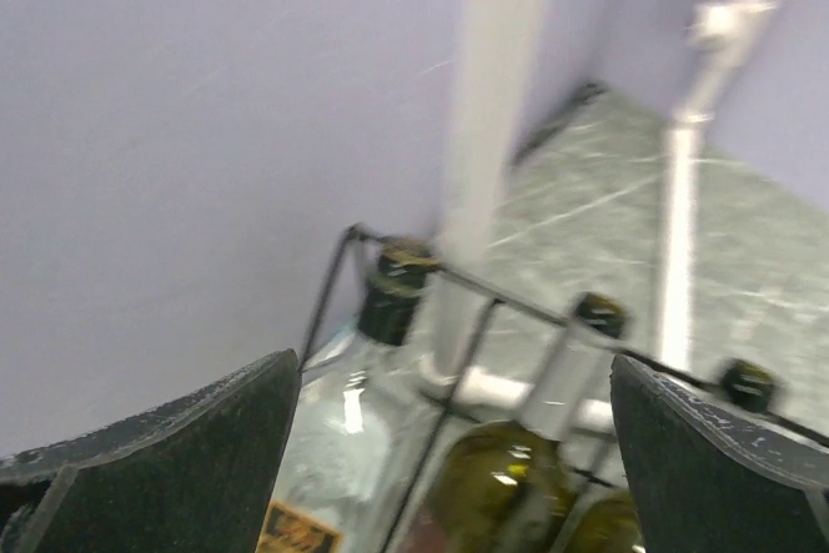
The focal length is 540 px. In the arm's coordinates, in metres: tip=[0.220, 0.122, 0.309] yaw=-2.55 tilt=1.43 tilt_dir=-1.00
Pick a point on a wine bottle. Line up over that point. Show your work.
Wine bottle: pixel (501, 496)
Where the gripper would land: (431, 478)
Offset right in the image ≈ 0.034 m
Offset up in the image ≈ -0.009 m
Image right, in the arm's axes = (cos(yaw), sin(yaw)) = (cos(-2.55), sin(-2.55)) = (-0.830, -0.558)
Image up, in the arm's axes = (-sin(yaw), cos(yaw)) = (0.558, -0.830)
Move = offset right × image right + offset up × image up = 0.034 × (-0.830, -0.558) + (-0.009) × (0.558, -0.830) = (-0.033, -0.012) m
Goal = tip + move = (0.220, 0.122) + (-0.033, -0.012) = (0.187, 0.110) m
Length of the move = √((-0.033)² + (-0.012)²) = 0.035 m
Lined up before moving (within 0.02 m)? 0.035 ≥ 0.02, so no
